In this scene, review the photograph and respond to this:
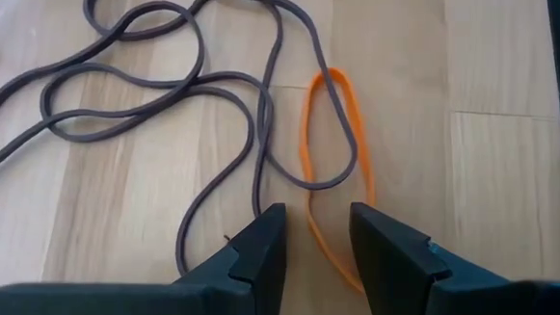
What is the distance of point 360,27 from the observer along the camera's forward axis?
12.4 centimetres

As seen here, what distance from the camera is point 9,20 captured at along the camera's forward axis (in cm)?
12.5

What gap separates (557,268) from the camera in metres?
0.104

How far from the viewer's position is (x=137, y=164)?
0.366 ft

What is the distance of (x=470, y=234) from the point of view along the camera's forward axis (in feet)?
0.349

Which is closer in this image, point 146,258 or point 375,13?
point 146,258

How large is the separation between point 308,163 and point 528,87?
9.2 centimetres

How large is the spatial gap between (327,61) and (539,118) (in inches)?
3.31

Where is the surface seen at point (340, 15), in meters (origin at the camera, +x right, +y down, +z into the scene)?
(0.024, -0.057, 0.126)

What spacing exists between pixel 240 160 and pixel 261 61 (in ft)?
0.131

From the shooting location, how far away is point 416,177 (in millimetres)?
111

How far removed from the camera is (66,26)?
0.124m

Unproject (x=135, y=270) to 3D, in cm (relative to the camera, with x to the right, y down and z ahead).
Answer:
(-4.8, 3.8, 10.4)

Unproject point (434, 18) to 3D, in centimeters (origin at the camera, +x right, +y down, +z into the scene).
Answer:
(6.3, -5.6, 12.6)

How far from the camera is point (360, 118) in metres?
0.114

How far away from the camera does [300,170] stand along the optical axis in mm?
110

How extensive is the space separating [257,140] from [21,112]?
8.7 cm

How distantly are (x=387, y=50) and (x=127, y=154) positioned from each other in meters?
0.106

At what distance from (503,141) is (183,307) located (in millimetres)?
126
